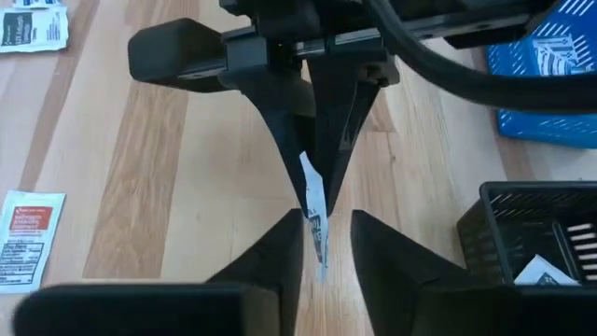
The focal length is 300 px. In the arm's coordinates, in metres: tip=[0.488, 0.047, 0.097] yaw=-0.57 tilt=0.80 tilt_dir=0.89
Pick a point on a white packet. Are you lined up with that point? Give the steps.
White packet: at (315, 214)
Going straight down, the gripper lands at: (296, 260)
Offset right in the picture ~ 0.001 m
Offset up in the picture ~ 0.013 m
Picture right, in the arm's axes = (cos(yaw), sin(yaw)) = (cos(-0.57), sin(-0.57)) = (0.842, -0.540)
Picture up, in the arm's axes = (-sin(yaw), cos(yaw)) = (0.540, 0.842)
Move = offset right * picture right + offset up * picture up = 0.001 * (0.842, -0.540) + 0.013 * (0.540, 0.842) = (0.008, 0.010) m
Target = tip + move = (0.488, 0.047) + (0.008, 0.010) = (0.496, 0.057) m
Distance to move = sqrt(0.008**2 + 0.010**2) = 0.013 m
Lined up (within 0.02 m)? 0.013 < 0.02, so yes
